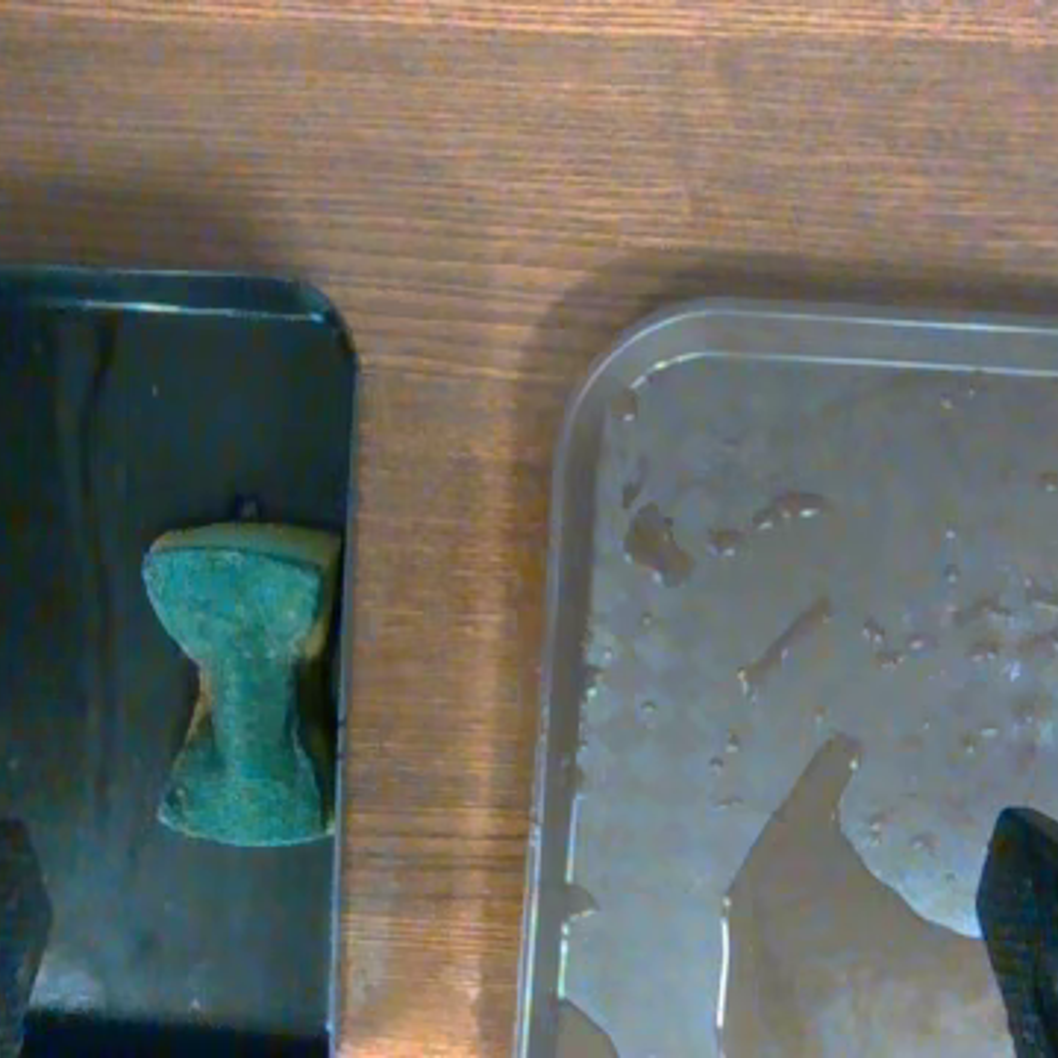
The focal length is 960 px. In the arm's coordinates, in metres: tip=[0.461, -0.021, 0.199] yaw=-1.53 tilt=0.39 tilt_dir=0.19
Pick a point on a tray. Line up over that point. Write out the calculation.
Tray: pixel (991, 562)
Spot straight below the gripper: (555, 591)
Error right in the picture ≈ 0.134 m
Error up in the picture ≈ 0.012 m
Picture right, in the arm's axes = (cos(yaw), sin(yaw)) = (cos(-1.53), sin(-1.53)) = (0.041, -0.999)
Picture up, in the arm's axes = (-sin(yaw), cos(yaw)) = (0.999, 0.041)
Move = error right × picture right + error up × picture up = 0.134 × (0.041, -0.999) + 0.012 × (0.999, 0.041) = (0.017, -0.133) m
New position = tip + move = (0.461, -0.021) + (0.017, -0.133) = (0.478, -0.154) m
Length of the move = √(0.017² + (-0.133)²) = 0.134 m
Lined up to begin with (within 0.02 m)? 0.134 ≥ 0.02, so no
